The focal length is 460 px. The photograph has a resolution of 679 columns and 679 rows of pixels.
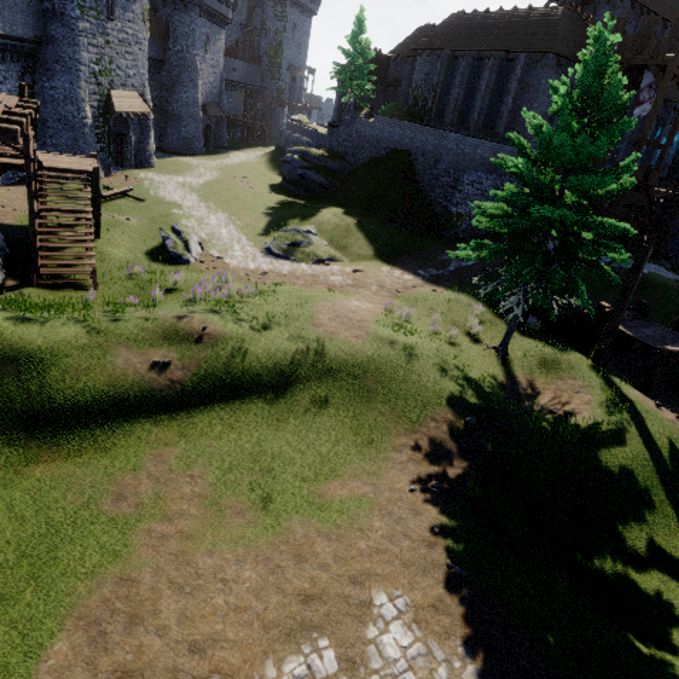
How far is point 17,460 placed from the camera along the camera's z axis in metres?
10.5

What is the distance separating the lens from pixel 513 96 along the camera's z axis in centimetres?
2894

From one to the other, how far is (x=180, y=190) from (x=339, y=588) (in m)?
31.7

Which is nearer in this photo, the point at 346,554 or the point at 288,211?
the point at 346,554

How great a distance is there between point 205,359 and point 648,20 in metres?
30.0

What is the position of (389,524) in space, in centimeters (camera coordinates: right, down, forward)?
(112, 389, 1014)

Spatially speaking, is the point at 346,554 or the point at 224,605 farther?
the point at 346,554

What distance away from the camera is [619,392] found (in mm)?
14400

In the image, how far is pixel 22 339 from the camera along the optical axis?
11.6m

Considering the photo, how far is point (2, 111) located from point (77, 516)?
9.84m

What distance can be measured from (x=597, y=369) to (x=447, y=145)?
19.6 m

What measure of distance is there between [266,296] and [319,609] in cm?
1204

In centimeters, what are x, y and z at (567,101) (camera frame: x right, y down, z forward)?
(671, -701, 1216)

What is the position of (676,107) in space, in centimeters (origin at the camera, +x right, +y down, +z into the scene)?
(2805, -1928, 3351)

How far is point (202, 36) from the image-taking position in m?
45.1

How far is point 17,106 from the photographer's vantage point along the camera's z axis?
515 inches

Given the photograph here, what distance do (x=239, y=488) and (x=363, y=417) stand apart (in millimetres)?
3961

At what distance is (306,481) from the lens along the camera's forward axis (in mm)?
11154

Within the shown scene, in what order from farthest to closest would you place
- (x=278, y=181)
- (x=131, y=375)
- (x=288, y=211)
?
(x=278, y=181), (x=288, y=211), (x=131, y=375)

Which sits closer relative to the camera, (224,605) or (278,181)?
(224,605)

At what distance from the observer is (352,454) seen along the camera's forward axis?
12112 mm

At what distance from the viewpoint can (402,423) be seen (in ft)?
42.9

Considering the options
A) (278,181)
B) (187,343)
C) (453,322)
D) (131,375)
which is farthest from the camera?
(278,181)
